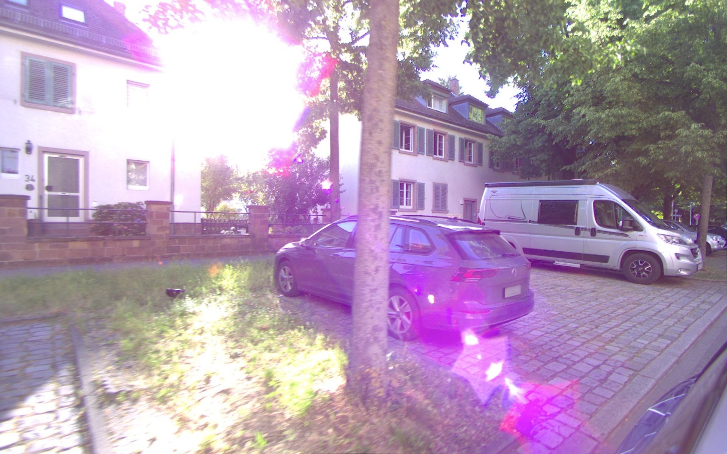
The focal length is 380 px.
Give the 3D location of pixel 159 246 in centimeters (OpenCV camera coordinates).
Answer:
(-546, 64, 1032)

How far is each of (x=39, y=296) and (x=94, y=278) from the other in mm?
1142

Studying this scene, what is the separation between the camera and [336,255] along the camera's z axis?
5437mm

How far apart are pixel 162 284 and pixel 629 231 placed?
33.9 ft

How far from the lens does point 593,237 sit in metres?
9.76

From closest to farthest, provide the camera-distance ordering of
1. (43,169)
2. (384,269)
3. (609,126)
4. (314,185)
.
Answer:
1. (384,269)
2. (609,126)
3. (43,169)
4. (314,185)

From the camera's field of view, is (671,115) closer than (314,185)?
Yes

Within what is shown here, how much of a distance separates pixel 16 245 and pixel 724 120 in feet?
59.1

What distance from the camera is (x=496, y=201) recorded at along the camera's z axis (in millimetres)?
11851

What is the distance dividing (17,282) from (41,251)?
3.37 meters

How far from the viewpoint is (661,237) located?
8.75 meters

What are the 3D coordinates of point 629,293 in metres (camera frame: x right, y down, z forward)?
(5.33, 1.34, 7.40)

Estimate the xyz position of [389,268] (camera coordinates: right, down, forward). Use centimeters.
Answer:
(38, 55, 466)

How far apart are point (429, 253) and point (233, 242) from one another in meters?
8.68

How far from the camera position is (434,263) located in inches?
167

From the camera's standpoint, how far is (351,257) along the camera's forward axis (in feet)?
17.1

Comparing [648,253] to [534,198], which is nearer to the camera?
[648,253]

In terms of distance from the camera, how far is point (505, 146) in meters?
18.3

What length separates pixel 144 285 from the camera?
6.03 meters

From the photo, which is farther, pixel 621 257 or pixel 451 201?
pixel 451 201

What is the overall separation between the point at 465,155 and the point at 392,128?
796 inches

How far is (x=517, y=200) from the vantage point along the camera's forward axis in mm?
11353

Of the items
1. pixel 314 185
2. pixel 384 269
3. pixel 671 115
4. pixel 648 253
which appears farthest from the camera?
pixel 314 185
